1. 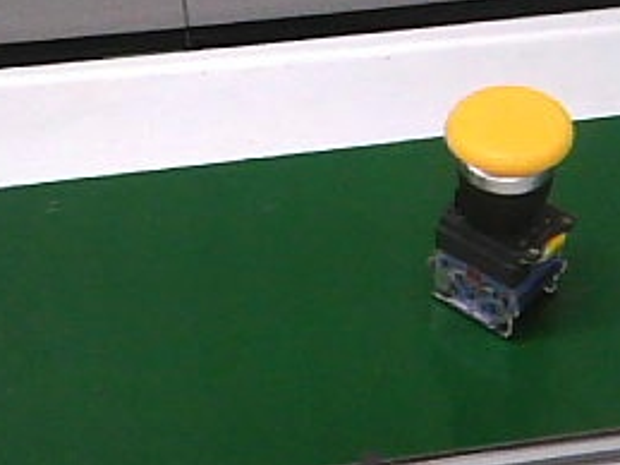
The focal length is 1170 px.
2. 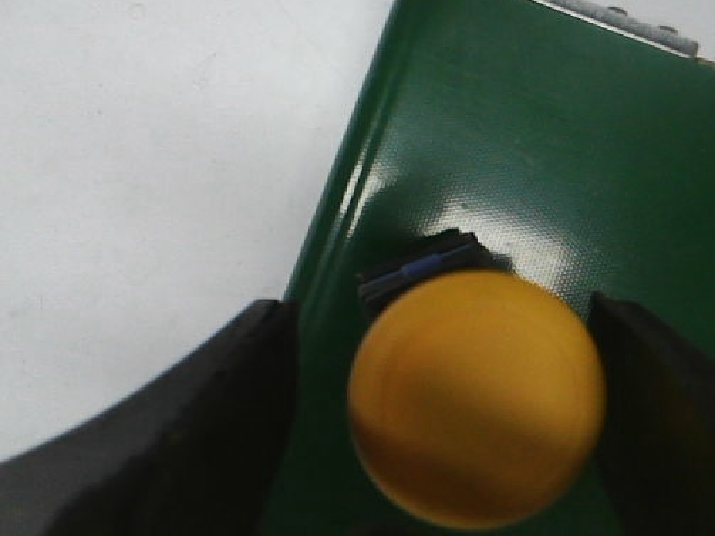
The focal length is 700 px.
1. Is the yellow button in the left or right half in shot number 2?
right
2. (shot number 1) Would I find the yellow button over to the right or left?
right
